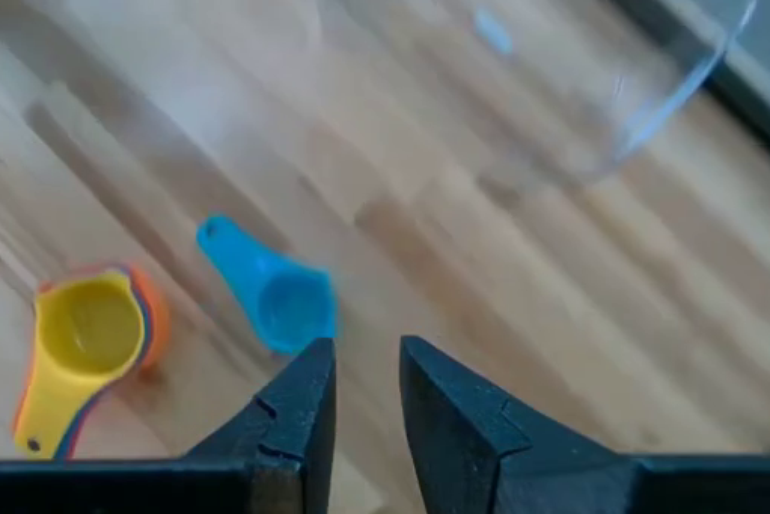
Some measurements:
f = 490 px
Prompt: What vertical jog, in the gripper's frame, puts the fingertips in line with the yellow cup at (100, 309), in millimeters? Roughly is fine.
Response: In the end effector's frame, the vertical correction needed to align with the yellow cup at (100, 309) is 92 mm down.

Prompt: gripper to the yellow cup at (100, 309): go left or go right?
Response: Left, no doubt.

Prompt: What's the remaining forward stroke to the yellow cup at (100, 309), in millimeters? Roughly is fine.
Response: 223 mm along the approach axis.

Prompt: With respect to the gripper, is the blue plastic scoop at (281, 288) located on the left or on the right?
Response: Pretty sure it's left.

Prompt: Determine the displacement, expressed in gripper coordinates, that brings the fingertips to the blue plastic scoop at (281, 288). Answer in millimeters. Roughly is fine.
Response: Shift 46 mm to the left, 84 mm down and 242 mm forward.

